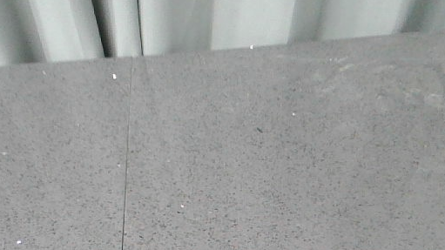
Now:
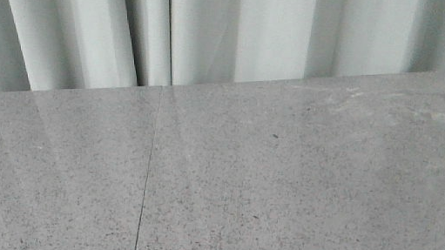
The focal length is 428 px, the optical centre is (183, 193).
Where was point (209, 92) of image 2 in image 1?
[185, 66]
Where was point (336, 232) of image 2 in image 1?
out of view
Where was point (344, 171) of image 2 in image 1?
[332, 178]
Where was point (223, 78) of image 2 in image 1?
[199, 45]
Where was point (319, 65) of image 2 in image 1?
[305, 27]
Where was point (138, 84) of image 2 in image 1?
[105, 53]
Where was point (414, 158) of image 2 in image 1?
[404, 159]
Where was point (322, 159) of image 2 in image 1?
[310, 162]
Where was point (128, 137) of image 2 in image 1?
[100, 135]
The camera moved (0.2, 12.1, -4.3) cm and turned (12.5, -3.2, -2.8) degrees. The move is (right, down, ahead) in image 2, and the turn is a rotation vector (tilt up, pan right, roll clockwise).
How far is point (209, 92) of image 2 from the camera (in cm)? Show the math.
Same point in image 1: (185, 66)
Lens distortion: small
With the camera's turn undone = (185, 66) rotated by (-12.5, 3.2, 2.8) degrees = (212, 164)
Parallax in y = 164 − 92 = 72 px
Pixels from centre = 164 − 193 = -29 px
Depth = (focal length × move down − pixels from centre × move ahead) / parallax = (428 × 12.1 − (-29) × (-4.3)) / 72 = (5178.8 − 124.7) / 72 = 5054.1 / 72 = 70.2 cm
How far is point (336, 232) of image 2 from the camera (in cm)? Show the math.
Same point in image 1: out of view, so can't triangulate
Estimated depth ≈ 42.4 cm
